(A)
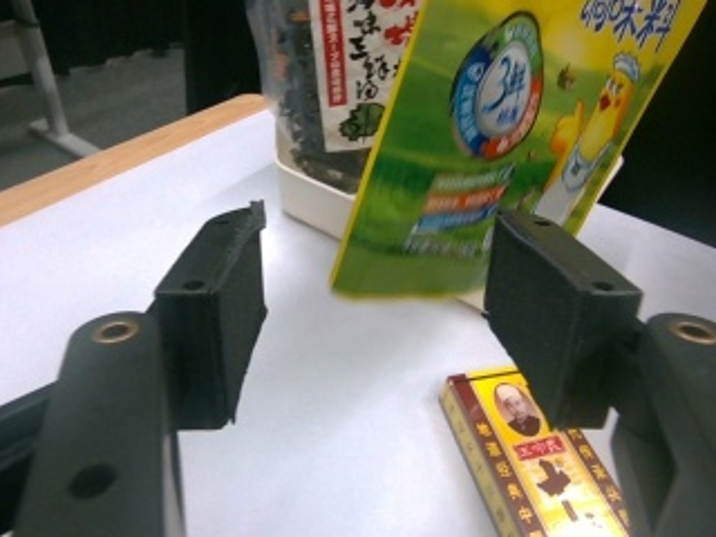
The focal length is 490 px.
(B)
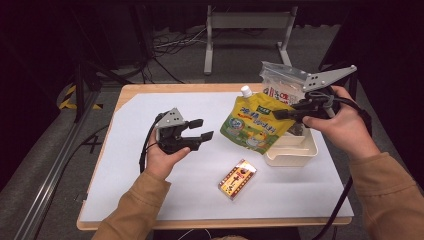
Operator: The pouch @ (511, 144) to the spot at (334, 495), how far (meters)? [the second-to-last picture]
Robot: 0.181 meters
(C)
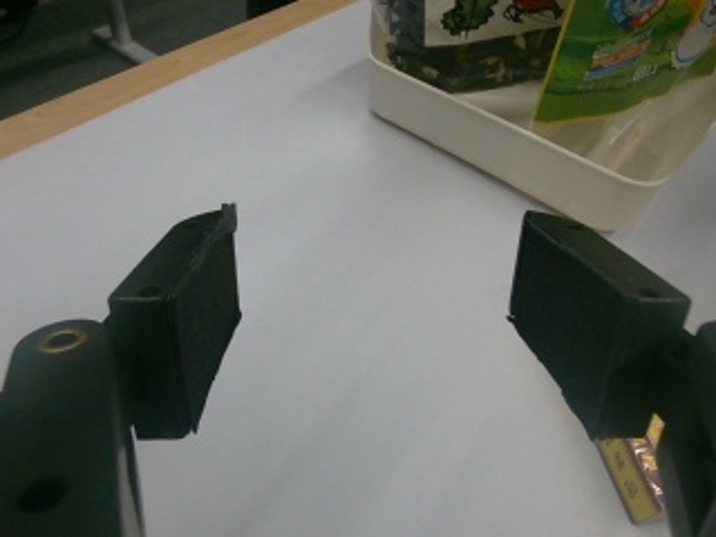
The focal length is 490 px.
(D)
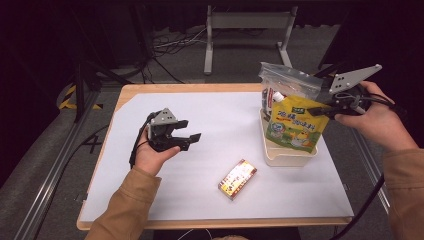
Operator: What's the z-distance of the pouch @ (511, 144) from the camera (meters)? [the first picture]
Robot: 0.173 meters
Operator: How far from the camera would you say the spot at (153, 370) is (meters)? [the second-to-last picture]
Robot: 0.076 meters
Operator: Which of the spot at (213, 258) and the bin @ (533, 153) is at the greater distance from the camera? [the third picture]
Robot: The bin @ (533, 153)
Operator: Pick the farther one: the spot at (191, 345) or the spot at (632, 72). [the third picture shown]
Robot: The spot at (632, 72)
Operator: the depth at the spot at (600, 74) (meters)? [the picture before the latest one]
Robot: 0.291 meters
